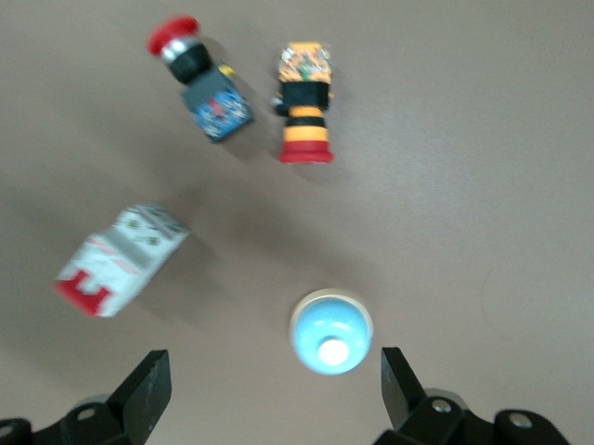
- camera depth of the surface at x=65, y=322: 303 mm
- the surface at x=456, y=425 range from camera: 96 mm
- the surface at x=149, y=386 observed depth: 129 mm
- estimated depth of the surface at x=438, y=53: 251 mm
- the surface at x=180, y=184 depth estimate: 276 mm
